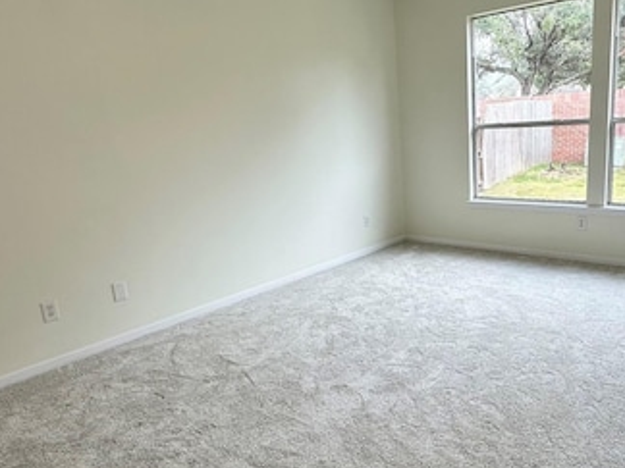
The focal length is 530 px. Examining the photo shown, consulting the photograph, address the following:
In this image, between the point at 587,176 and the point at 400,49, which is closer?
the point at 587,176

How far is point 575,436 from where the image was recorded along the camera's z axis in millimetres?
1949

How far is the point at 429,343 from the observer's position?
9.63 ft

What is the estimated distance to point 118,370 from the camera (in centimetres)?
307

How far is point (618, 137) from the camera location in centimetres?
379

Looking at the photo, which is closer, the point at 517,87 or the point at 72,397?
the point at 72,397

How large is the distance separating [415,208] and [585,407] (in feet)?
11.0

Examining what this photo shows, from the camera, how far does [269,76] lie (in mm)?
4055

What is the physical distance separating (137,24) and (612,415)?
332cm

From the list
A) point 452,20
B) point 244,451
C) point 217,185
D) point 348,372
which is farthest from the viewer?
point 452,20

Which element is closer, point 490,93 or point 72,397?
point 72,397

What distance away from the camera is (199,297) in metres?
3.85

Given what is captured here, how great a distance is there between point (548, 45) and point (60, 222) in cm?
374

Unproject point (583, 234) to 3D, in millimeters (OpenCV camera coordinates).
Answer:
(2261, 1, 4089)

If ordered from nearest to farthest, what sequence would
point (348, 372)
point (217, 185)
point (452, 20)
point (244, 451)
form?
point (244, 451) < point (348, 372) < point (217, 185) < point (452, 20)

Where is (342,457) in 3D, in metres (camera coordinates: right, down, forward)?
(0.13, 0.87, 2.04)

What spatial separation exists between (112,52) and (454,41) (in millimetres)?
2814

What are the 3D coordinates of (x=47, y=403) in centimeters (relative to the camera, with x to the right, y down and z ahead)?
(-126, 84, 279)

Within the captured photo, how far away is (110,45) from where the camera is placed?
329 centimetres

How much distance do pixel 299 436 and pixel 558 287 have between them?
2314 mm

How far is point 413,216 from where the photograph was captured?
17.6 ft

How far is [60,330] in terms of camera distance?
3237mm

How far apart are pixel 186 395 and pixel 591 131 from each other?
343 cm
